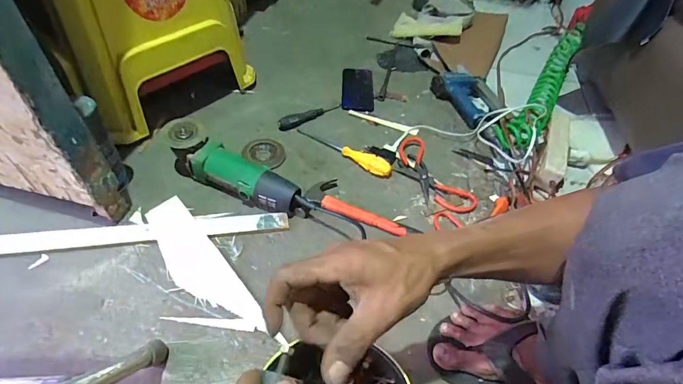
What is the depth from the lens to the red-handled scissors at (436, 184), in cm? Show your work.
Edge pixels: (400, 141), (468, 213)
Actual size across the view ≈ 19.4 cm
Apparent size = √((468 - 400)² + (213 - 141)²) = 99 px
Focal length ≈ 400 px
Distance = focal length · actual size / apparent size = 400 · 19.4 / 99 = 78.4 cm
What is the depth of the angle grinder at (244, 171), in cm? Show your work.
Edge pixels: (168, 126), (308, 213)
Actual size across the view ≈ 29.1 cm
Apparent size = √((308 - 168)² + (213 - 126)²) = 165 px
Distance = focal length · actual size / apparent size = 400 · 29.1 / 165 = 70.5 cm
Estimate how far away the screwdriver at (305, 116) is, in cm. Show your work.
Edge pixels: (278, 125), (341, 105)
Actual size across the view ≈ 14.4 cm
Apparent size = √((341 - 278)² + (125 - 105)²) = 66 px
Distance = focal length · actual size / apparent size = 400 · 14.4 / 66 = 87.3 cm
